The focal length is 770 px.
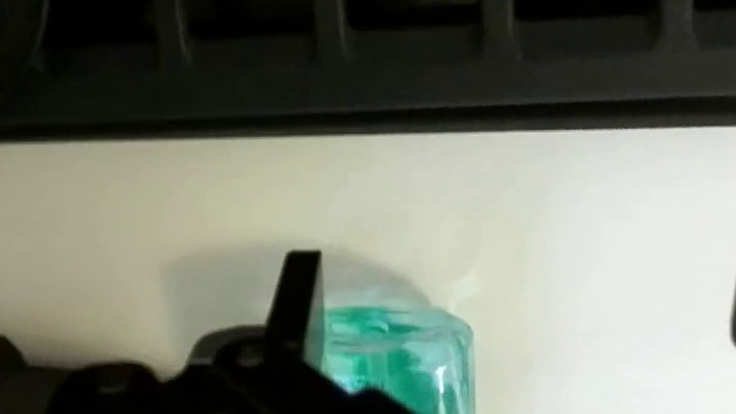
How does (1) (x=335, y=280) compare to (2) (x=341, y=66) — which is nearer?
(2) (x=341, y=66)

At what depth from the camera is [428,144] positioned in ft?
0.911

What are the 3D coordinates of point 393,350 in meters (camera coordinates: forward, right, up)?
(0.287, 0.010, -0.053)

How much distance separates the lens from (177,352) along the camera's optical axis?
1.067ft

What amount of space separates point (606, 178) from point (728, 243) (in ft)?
0.162

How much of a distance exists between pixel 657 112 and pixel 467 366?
11.8 cm

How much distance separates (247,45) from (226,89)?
1.6 centimetres

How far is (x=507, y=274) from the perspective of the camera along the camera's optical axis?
0.289 meters

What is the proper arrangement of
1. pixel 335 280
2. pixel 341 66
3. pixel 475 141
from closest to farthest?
1. pixel 341 66
2. pixel 475 141
3. pixel 335 280

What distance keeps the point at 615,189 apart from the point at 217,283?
0.519 ft

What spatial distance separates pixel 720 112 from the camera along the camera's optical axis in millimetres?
255

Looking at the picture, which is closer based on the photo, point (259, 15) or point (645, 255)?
point (259, 15)

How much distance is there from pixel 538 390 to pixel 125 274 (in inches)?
6.80

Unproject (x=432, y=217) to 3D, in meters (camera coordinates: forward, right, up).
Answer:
(0.287, 0.024, -0.004)

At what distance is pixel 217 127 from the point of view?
0.285m

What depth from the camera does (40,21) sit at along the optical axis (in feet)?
0.806

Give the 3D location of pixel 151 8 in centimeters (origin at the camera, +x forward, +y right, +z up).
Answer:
(24.5, -6.9, 6.3)

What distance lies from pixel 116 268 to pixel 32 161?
53mm

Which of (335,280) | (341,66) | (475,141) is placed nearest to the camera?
(341,66)

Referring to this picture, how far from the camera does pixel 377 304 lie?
0.992ft

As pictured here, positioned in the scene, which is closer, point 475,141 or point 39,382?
point 475,141

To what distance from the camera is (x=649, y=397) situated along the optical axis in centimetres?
29.7

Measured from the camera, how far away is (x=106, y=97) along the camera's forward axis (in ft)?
0.835
